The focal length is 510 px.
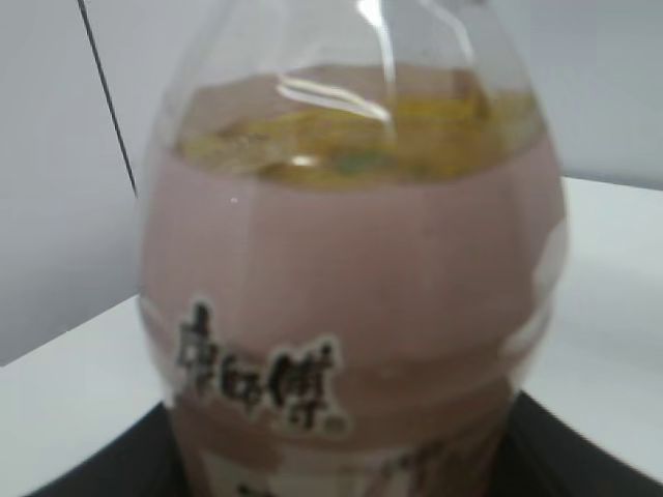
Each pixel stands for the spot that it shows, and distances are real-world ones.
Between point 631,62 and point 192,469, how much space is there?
0.61 m

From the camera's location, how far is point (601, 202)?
21.23 inches

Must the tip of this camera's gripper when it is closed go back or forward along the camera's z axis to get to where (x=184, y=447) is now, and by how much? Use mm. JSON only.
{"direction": "back", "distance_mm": 40}

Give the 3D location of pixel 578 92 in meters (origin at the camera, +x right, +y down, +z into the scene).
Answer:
(0.284, -0.160, 0.592)

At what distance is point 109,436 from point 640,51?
0.59 metres

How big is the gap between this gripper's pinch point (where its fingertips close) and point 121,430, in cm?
26.2

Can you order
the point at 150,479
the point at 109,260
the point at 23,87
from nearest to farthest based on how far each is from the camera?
the point at 150,479
the point at 23,87
the point at 109,260

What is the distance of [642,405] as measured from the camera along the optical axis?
29.9 centimetres

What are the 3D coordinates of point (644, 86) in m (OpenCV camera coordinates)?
(0.332, -0.154, 0.545)

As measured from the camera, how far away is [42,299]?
1.564 feet

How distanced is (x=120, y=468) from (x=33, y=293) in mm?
466

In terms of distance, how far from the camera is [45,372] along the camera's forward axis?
38.6 cm

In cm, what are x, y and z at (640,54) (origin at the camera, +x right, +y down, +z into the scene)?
(32.1, -18.4, 53.4)

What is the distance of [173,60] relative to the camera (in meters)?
0.52

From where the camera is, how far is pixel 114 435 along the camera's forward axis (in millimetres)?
322

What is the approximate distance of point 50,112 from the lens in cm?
44.7

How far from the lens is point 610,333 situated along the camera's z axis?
0.36m

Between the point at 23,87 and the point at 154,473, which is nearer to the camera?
the point at 154,473

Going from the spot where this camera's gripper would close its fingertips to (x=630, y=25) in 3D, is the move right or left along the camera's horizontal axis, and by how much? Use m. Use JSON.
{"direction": "right", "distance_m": 0.304}

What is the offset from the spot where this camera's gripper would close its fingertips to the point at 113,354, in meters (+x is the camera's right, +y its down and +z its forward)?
(-0.171, 0.060, 0.277)

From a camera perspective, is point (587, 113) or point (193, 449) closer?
point (193, 449)

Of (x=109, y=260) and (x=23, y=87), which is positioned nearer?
(x=23, y=87)

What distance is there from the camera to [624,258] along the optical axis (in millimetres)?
441

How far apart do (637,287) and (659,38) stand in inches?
10.98

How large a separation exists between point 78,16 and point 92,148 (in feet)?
0.38

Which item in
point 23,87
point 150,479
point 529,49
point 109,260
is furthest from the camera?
point 529,49

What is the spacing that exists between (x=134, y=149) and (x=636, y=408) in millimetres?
467
